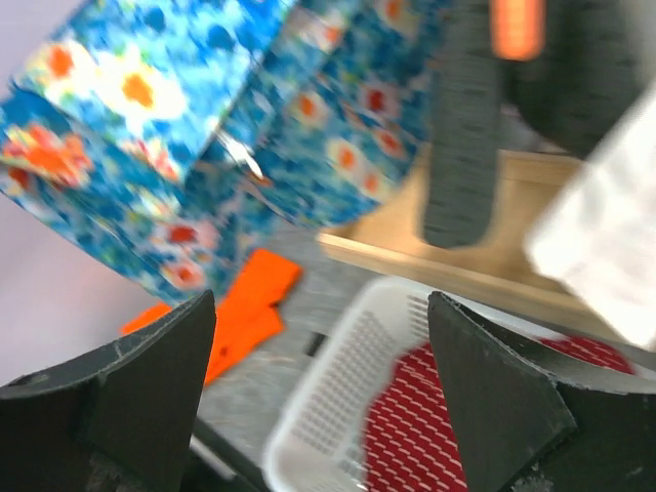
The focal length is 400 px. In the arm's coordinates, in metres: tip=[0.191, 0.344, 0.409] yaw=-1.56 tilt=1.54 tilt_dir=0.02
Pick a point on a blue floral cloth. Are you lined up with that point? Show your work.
Blue floral cloth: at (119, 110)
Spot straight below the gripper: (437, 467)
Error right in the picture ≈ -0.088 m
Error up in the picture ≈ 0.099 m
Picture right, in the arm's axes = (cos(yaw), sin(yaw)) = (cos(-1.56), sin(-1.56)) = (0.011, -1.000)
Picture up, in the arm's axes = (-sin(yaw), cos(yaw)) = (1.000, 0.011)
Move = error right × picture right + error up × picture up = -0.088 × (0.011, -1.000) + 0.099 × (1.000, 0.011) = (0.098, 0.089) m
New position = tip + move = (0.191, 0.344) + (0.098, 0.089) = (0.289, 0.433) m
Length of the move = √(0.098² + 0.089²) = 0.132 m
Lined up (within 0.02 m)? 0.132 ≥ 0.02, so no
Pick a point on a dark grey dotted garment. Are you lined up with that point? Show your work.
Dark grey dotted garment: at (570, 92)
Spot straight below the gripper: (437, 467)
Error right in the picture ≈ 0.151 m
Error up in the picture ≈ 0.163 m
Picture right, in the arm's axes = (cos(yaw), sin(yaw)) = (cos(-1.56), sin(-1.56)) = (0.011, -1.000)
Picture up, in the arm's axes = (-sin(yaw), cos(yaw)) = (1.000, 0.011)
Move = error right × picture right + error up × picture up = 0.151 × (0.011, -1.000) + 0.163 × (1.000, 0.011) = (0.165, -0.149) m
New position = tip + move = (0.191, 0.344) + (0.165, -0.149) = (0.356, 0.195) m
Length of the move = √(0.165² + (-0.149)²) = 0.222 m
Lined up (within 0.02 m)? 0.222 ≥ 0.02, so no
